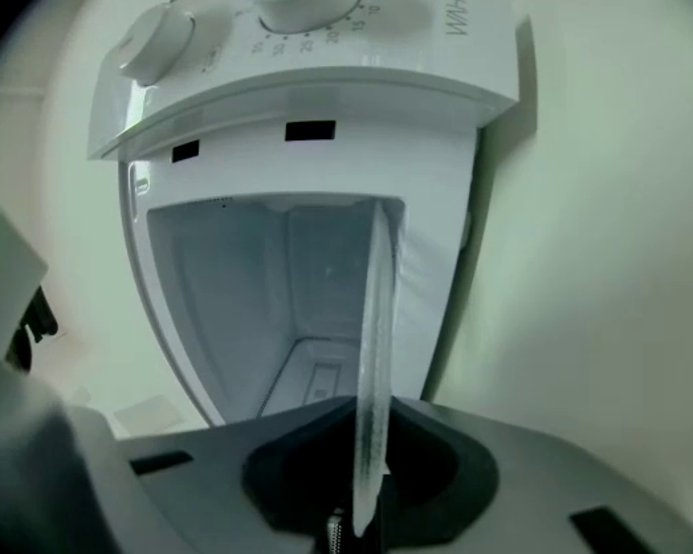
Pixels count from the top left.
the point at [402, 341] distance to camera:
11.6 cm
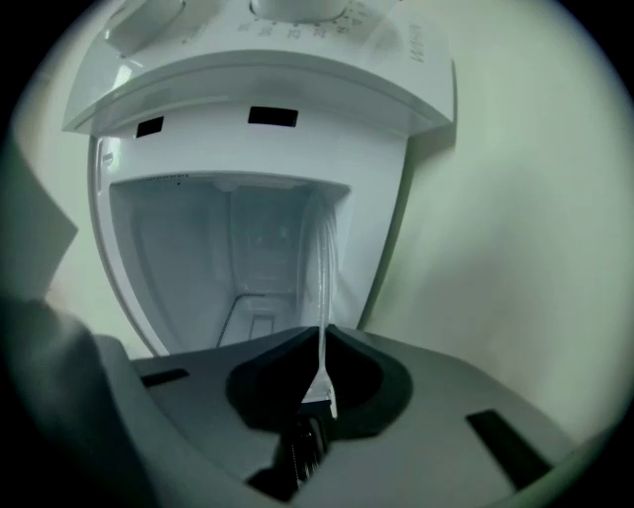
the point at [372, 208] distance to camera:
8.6 cm
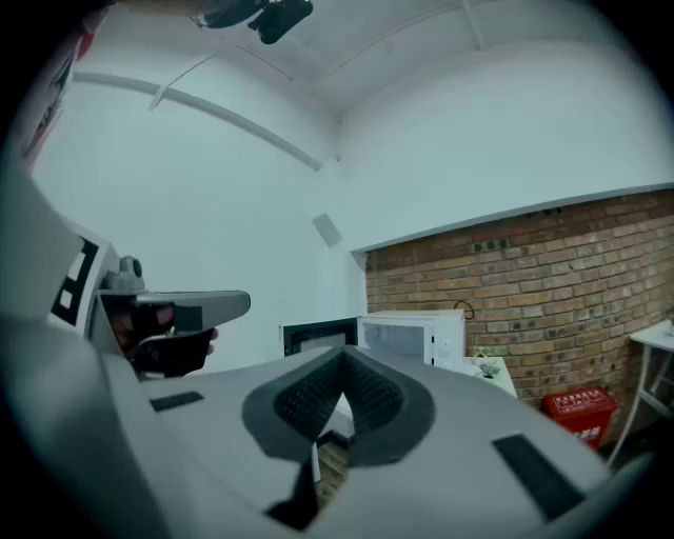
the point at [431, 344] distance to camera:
47.0 cm
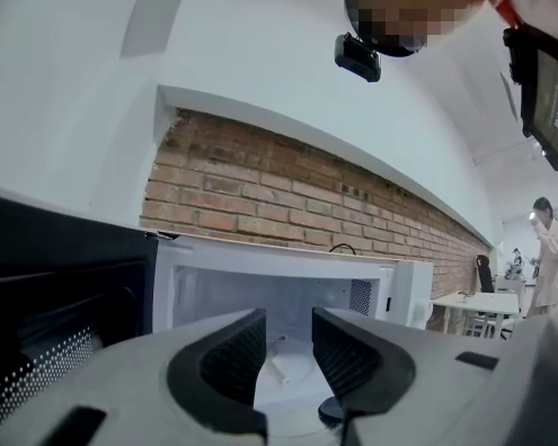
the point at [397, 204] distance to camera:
84.2 cm
